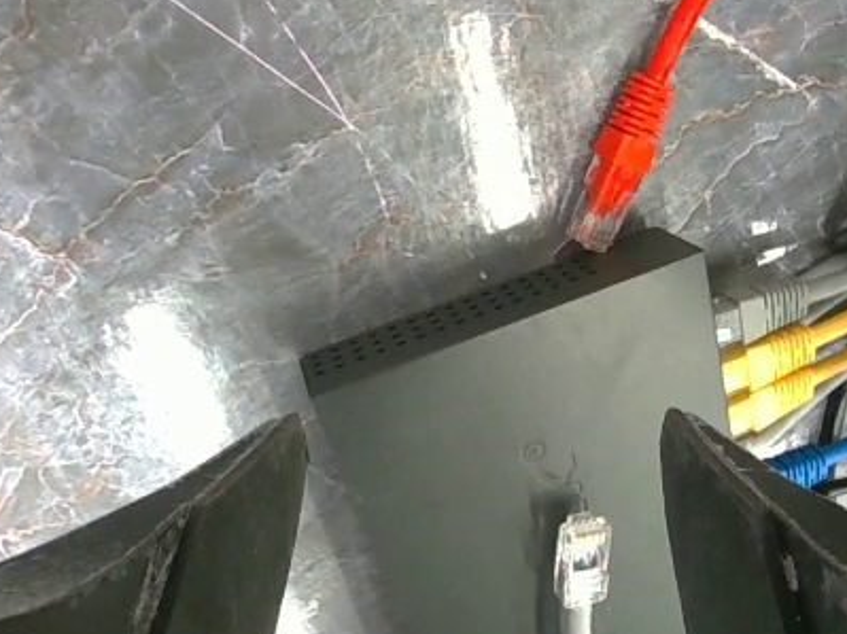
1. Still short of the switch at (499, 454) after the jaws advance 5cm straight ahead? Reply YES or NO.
NO.
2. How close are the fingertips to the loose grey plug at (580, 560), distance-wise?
Roughly 7.6cm.
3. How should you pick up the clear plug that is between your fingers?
Gently, by the sides of its body.
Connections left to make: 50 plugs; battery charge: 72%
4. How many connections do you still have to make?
50 plugs
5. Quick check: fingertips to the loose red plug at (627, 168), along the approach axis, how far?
Roughly 8.1cm.
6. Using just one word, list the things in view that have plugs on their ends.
Cables
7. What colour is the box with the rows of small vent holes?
The box is dark grey, almost black.
